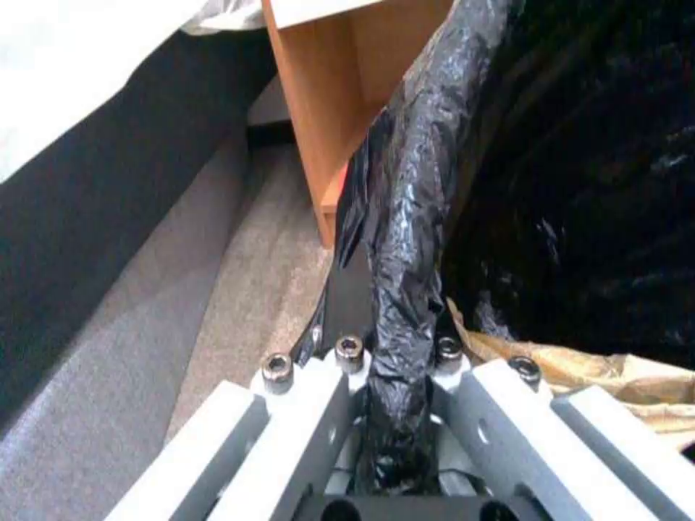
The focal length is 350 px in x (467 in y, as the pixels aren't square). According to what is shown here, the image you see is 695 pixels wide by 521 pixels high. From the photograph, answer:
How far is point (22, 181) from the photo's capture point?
243 mm

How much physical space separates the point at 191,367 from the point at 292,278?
17.7cm

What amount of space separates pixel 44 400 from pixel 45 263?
0.087 meters

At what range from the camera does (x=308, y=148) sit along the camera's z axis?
0.515m

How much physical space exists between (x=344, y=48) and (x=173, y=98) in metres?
0.354

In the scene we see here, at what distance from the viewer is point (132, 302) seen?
0.392 metres

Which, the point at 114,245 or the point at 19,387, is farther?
the point at 114,245

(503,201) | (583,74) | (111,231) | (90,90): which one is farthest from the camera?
(111,231)

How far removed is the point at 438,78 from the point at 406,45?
660 millimetres

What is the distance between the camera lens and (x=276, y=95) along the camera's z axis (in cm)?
84.3

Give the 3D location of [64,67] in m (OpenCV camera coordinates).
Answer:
(-0.194, -0.100, 0.237)

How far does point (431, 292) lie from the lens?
0.092 m

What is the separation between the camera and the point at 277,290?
1.850 ft

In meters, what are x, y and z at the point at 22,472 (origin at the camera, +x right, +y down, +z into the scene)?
(-0.254, 0.121, 0.270)

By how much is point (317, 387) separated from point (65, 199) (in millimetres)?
306

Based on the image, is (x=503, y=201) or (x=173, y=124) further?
(x=173, y=124)

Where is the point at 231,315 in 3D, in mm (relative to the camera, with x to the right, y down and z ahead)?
(-188, 61, 557)

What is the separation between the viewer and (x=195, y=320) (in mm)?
533

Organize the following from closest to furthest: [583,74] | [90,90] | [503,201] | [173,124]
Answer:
[583,74]
[503,201]
[90,90]
[173,124]

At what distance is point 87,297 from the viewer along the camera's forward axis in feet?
1.038

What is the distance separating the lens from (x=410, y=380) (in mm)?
85

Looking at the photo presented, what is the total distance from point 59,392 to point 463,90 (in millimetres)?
368

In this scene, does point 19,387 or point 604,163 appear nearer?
point 604,163
